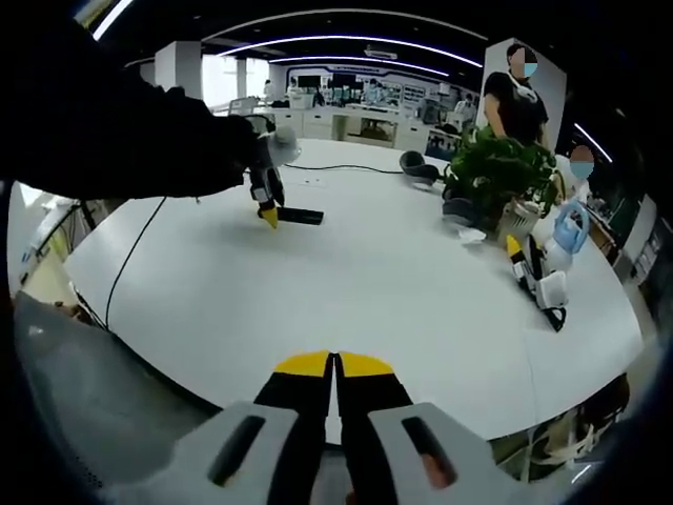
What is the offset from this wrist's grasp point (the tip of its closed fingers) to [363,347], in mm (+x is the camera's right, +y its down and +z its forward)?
(25, 67, 137)

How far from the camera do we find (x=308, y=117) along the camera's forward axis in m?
2.420

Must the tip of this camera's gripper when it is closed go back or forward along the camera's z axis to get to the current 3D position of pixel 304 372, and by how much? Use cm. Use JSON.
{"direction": "back", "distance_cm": 4.2}

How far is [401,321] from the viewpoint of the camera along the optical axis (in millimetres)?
296

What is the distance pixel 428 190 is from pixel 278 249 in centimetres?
51.6

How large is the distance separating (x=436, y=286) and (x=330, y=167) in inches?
21.77

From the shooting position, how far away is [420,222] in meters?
0.499

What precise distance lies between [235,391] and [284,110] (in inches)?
120.08

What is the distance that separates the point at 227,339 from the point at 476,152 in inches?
25.32

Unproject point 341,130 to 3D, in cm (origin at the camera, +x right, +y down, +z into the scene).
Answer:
(9.1, -175.2, 287.3)

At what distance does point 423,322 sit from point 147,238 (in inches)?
24.10

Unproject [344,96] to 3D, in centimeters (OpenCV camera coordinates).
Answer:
(23.4, -385.6, 450.8)

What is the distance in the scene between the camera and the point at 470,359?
245 millimetres

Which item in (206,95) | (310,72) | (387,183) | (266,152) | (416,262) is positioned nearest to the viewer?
(266,152)

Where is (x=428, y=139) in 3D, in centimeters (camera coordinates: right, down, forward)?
(110.7, -133.4, 221.6)

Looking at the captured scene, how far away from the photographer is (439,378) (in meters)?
0.228

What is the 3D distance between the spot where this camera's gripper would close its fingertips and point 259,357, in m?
0.174

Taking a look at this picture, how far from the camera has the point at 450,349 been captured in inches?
10.18

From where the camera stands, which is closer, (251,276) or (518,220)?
(251,276)

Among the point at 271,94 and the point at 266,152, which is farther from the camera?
the point at 271,94

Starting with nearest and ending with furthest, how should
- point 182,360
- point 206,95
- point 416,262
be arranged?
1. point 182,360
2. point 416,262
3. point 206,95

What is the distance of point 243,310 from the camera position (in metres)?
0.293

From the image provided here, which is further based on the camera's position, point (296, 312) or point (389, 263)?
point (389, 263)

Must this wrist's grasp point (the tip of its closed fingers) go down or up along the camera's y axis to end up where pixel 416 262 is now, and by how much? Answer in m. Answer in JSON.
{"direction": "up", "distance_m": 0.036}

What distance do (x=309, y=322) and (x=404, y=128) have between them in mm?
2610

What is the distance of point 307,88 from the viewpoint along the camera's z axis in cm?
440.9

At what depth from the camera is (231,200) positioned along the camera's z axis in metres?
0.535
